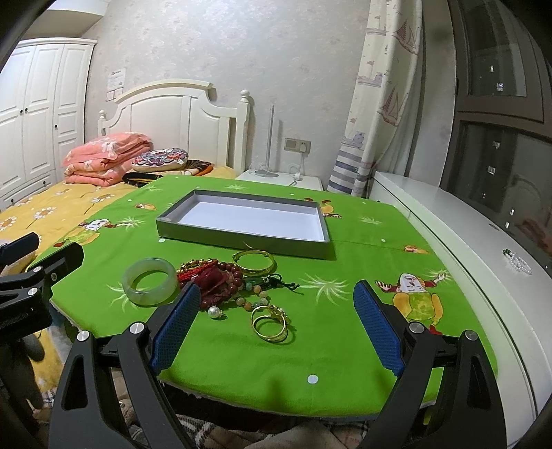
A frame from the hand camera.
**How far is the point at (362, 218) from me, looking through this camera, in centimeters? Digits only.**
49

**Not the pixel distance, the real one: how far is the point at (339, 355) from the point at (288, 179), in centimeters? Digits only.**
119

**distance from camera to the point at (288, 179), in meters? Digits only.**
1.29

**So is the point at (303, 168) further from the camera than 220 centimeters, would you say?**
no

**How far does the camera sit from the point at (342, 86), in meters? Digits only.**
1.11

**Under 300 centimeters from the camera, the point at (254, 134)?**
yes

